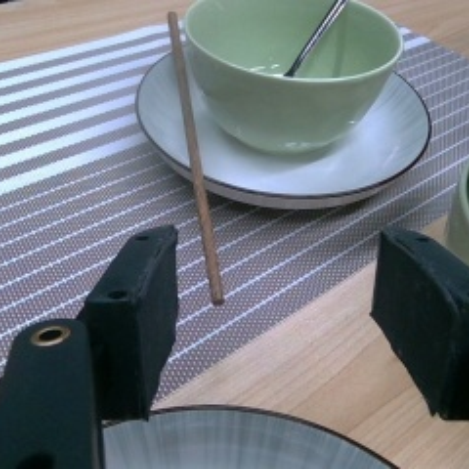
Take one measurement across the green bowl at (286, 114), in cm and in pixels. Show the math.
Actual size: about 10.0 cm
Opposite edges: (194, 77), (387, 77)
Apparent size = 387 - 194 = 193 px
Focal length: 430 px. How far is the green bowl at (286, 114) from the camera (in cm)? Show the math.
Distance from the camera = focal length * actual size / apparent size = 430 * 10.0 / 193 = 22.3 cm
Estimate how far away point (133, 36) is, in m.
0.374
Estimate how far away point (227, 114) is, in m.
0.232
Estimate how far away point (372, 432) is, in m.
0.166
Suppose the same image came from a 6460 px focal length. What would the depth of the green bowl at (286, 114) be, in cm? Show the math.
Distance from the camera = focal length * actual size / apparent size = 6460 * 10.0 / 193 = 334.7 cm
